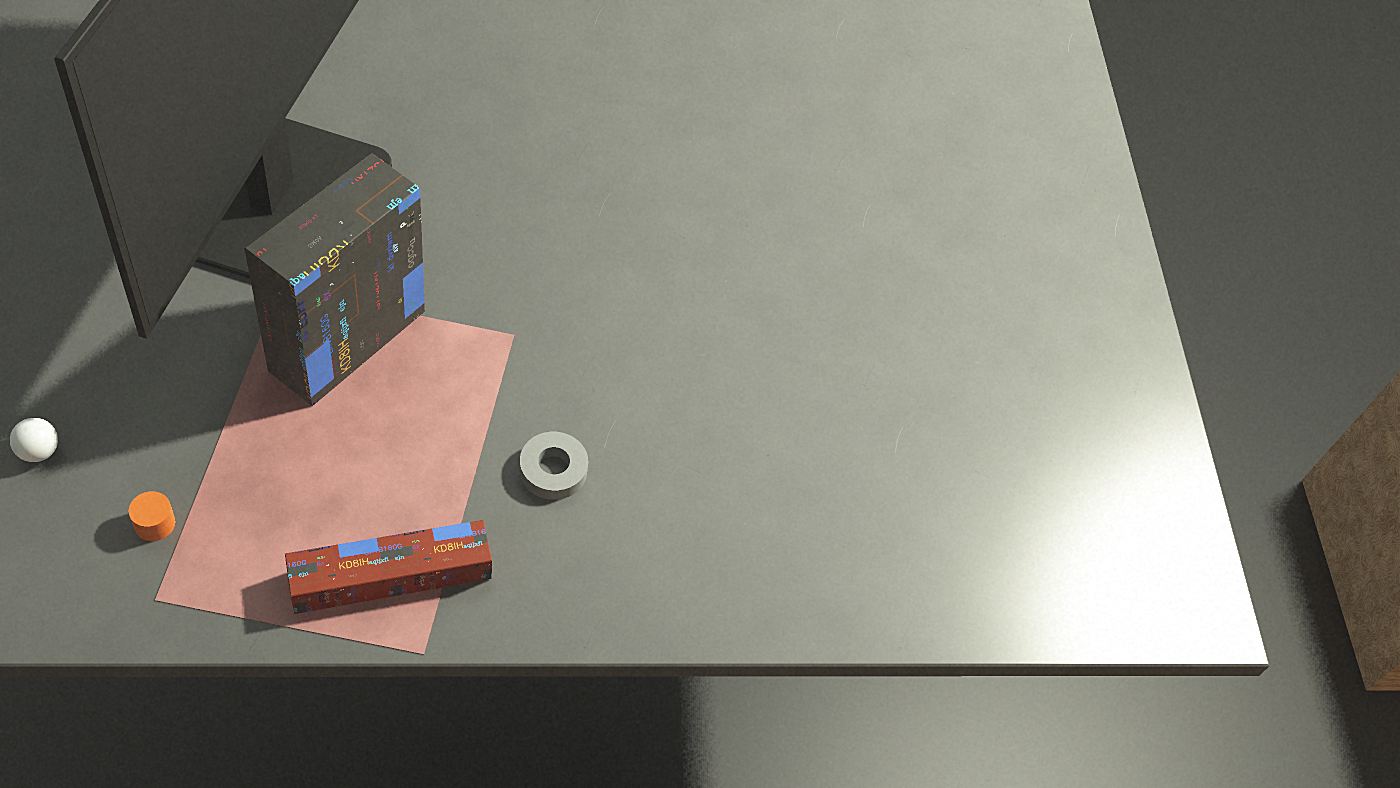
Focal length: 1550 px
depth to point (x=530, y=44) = 1.90 meters
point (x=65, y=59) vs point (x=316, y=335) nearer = Point (x=65, y=59)
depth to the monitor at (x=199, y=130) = 1.42 meters
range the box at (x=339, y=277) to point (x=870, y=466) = 0.58 meters
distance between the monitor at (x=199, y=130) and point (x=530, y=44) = 0.57 meters
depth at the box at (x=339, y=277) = 1.47 meters
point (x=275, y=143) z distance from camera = 1.64 meters
